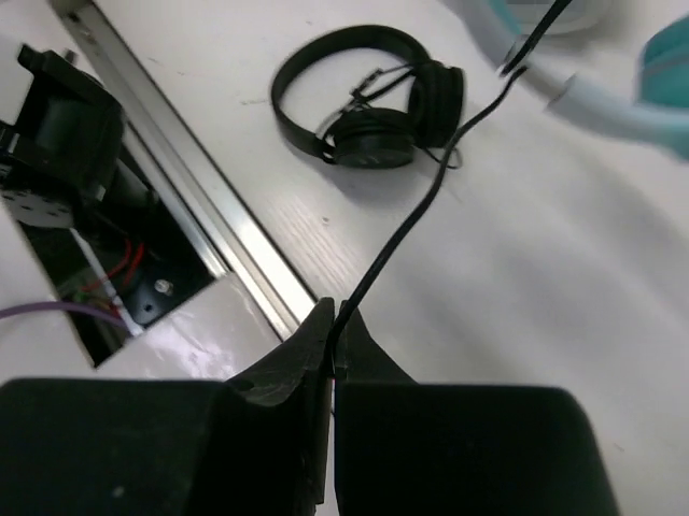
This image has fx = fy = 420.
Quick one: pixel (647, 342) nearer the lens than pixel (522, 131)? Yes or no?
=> Yes
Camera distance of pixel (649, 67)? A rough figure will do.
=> 162 millimeters
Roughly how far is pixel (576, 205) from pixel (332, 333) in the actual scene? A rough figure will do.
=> 325 millimeters
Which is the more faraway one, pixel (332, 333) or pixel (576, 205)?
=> Pixel (576, 205)
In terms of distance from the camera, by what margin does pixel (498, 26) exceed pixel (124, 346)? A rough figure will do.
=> 81 millimeters
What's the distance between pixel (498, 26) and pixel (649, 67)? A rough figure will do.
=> 292 millimeters
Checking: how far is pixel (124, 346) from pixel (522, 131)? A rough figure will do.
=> 386 millimeters
